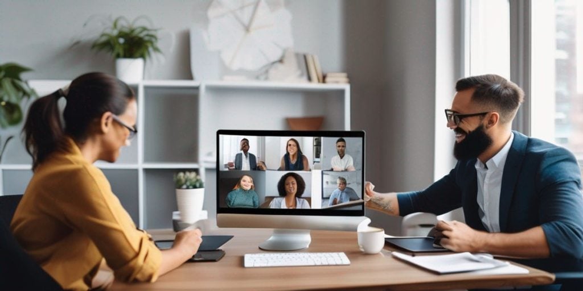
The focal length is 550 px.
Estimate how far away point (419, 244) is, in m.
1.93
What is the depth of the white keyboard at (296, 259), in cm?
173.1
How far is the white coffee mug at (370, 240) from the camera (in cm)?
182.3
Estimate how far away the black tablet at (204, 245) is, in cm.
198.2
